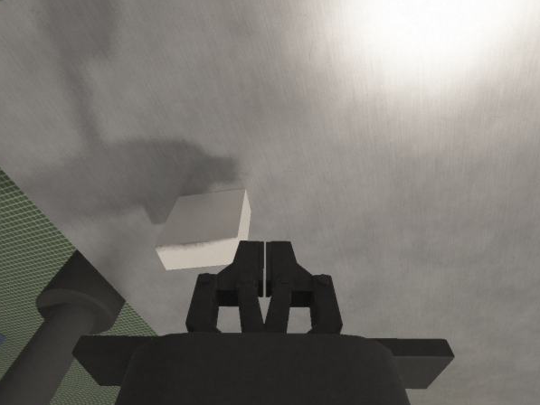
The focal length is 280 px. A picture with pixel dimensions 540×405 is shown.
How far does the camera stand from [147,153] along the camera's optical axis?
0.23m

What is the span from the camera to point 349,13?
175 mm

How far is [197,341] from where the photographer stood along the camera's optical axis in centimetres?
7.1

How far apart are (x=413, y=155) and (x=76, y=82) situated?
26.4 cm

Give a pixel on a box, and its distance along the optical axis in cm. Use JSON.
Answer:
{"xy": [204, 230], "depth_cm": 20.8}

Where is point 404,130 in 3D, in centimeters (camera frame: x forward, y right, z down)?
(21.8, 10.4, -5.6)

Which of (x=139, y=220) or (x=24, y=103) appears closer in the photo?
(x=24, y=103)

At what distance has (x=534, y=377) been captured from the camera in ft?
1.43

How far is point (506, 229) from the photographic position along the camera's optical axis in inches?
10.70

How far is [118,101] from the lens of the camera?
0.683 ft

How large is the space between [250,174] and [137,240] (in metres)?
0.14

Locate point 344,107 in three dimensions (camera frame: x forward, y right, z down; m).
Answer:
(0.208, 0.055, -0.071)

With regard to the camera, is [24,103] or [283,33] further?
[24,103]

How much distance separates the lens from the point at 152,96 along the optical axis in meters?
0.20

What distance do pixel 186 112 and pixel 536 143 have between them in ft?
0.90

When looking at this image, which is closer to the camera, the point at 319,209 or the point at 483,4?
the point at 483,4

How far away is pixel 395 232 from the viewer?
0.28m

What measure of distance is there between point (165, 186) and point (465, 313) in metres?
0.38
